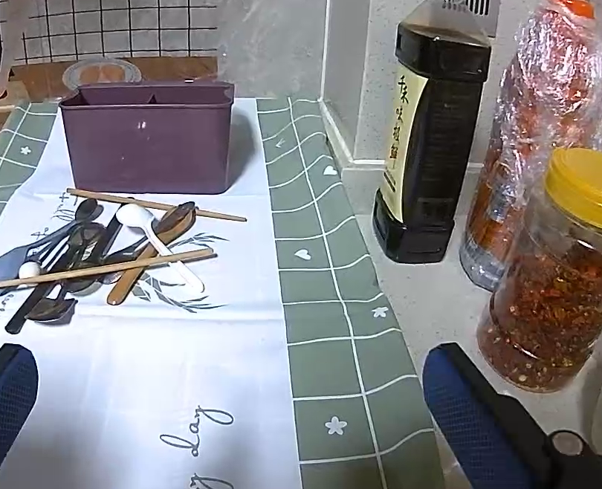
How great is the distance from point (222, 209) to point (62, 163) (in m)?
0.231

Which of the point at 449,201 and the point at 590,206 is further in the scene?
the point at 449,201

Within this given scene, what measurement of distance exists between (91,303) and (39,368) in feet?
0.253

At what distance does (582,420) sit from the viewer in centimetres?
28.5

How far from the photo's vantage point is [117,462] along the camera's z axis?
23.5 centimetres

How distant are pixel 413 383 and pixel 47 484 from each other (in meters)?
0.239

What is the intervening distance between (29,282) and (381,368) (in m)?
0.292

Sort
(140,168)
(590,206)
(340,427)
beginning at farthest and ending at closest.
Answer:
(140,168), (340,427), (590,206)

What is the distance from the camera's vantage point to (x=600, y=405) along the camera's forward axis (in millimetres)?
267

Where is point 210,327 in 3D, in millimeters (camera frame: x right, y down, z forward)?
(-67, 63, 338)

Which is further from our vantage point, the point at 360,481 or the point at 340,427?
the point at 340,427

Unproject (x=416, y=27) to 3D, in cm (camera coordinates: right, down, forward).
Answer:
(9.9, -17.2, 33.5)

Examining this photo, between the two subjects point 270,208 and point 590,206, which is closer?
point 590,206

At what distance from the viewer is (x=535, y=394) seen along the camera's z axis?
0.306m

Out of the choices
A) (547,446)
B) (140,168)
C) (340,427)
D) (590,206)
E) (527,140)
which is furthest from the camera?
(140,168)

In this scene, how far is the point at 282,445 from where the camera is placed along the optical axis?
26.3 cm

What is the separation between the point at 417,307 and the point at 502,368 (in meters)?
0.093

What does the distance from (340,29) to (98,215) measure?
1.158ft

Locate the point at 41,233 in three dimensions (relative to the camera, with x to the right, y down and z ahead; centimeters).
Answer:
(-26.1, -0.8, 41.1)

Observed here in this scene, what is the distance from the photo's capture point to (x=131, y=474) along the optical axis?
23.0 cm

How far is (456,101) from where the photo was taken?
13.34 inches

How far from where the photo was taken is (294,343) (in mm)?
331

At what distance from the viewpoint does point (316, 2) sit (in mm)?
546
